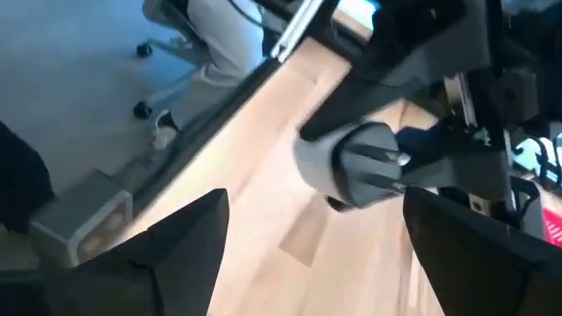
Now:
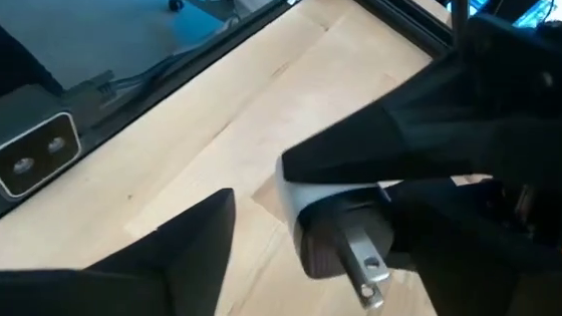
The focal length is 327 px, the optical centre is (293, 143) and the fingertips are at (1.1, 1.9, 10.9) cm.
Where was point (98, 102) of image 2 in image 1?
[142, 174]
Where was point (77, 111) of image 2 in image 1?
[129, 187]
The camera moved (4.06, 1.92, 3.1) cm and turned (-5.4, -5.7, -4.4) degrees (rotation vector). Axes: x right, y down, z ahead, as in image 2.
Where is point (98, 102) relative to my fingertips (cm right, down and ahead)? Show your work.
In image 1: (142, 174)
Lens distortion: small
Corrected for the turn = (142, 174) rotated by (5.4, 5.7, 4.4) degrees = (180, 133)
Parallax in x = 180 - 98 = 82 px
Pixels from centre = 180 - 293 = -113 px
Depth = (focal length × move right - pixels from centre × move ahead) / parallax = (327 × 4.06 - (-113) × 3.1) / 82 = (1327.62 - (-350.3)) / 82 = 1677.92 / 82 = 20.5 cm
Right of the camera ≈ -12.4 cm
Down from the camera ≈ -2.6 cm
Offset = (right, down, depth) - fingertips = (-12.4, -2.6, 20.5) - (1.1, 1.9, 10.9) = (-13.5, -4.5, 9.6) cm
Between the fingers? no
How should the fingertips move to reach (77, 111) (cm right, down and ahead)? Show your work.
In image 1: (129, 187)
Lens distortion: small
Corrected for the turn = (129, 187) rotated by (5.4, 5.7, 4.4) degrees = (167, 144)
Parallax in x = 167 - 77 = 90 px
Pixels from centre = 167 - 293 = -126 px
Depth = (focal length × move right - pixels from centre × move ahead) / parallax = (327 × 4.06 - (-126) × 3.1) / 90 = (1327.62 - (-390.6)) / 90 = 1718.22 / 90 = 19.1 cm
Right of the camera ≈ -12.8 cm
Down from the camera ≈ -1.9 cm
Offset = (right, down, depth) - fingertips = (-12.8, -1.9, 19.1) - (1.1, 1.9, 10.9) = (-13.9, -3.8, 8.2) cm
Between the fingers? no
